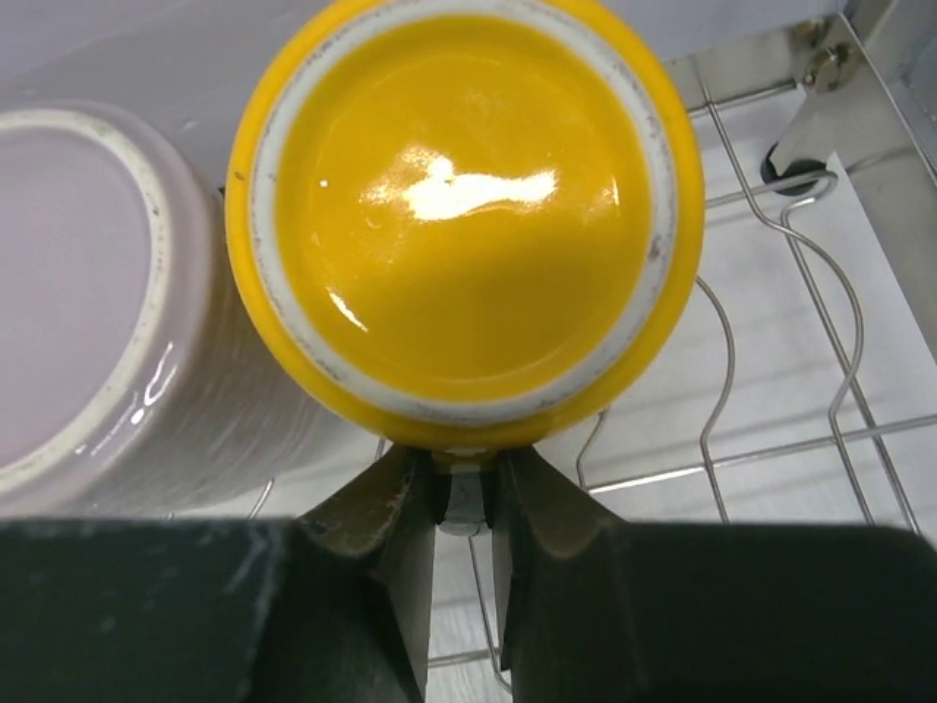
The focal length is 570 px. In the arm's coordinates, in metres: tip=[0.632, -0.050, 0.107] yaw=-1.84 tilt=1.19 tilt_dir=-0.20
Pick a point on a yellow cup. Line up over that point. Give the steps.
Yellow cup: at (466, 204)
Where the gripper would land: (465, 423)
Offset right in the picture ≈ 0.013 m
Offset up in the picture ≈ 0.024 m
Picture right, in the arm's axes = (cos(yaw), sin(yaw)) = (cos(-1.84), sin(-1.84)) = (-0.266, -0.964)
Picture up, in the arm's axes = (-sin(yaw), cos(yaw)) = (0.964, -0.266)
Move = offset right · picture right + offset up · picture up = 0.013 · (-0.266, -0.964) + 0.024 · (0.964, -0.266) = (0.020, -0.019) m
Goal = tip + move = (0.632, -0.050) + (0.020, -0.019) = (0.652, -0.069) m
Distance to move = √(0.020² + (-0.019)²) = 0.028 m
Lined up to begin with (within 0.02 m)? 0.028 ≥ 0.02, so no
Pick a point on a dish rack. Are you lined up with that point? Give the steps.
Dish rack: at (785, 406)
Where the gripper would land: (465, 423)
Offset right in the picture ≈ 0.107 m
Offset up in the picture ≈ 0.018 m
Picture right, in the arm's axes = (cos(yaw), sin(yaw)) = (cos(-1.84), sin(-1.84)) = (-0.266, -0.964)
Picture up, in the arm's axes = (-sin(yaw), cos(yaw)) = (0.964, -0.266)
Move = offset right · picture right + offset up · picture up = 0.107 · (-0.266, -0.964) + 0.018 · (0.964, -0.266) = (-0.011, -0.108) m
Goal = tip + move = (0.632, -0.050) + (-0.011, -0.108) = (0.621, -0.158) m
Distance to move = √((-0.011)² + (-0.108)²) = 0.109 m
Lined up (within 0.02 m)? 0.109 ≥ 0.02, so no
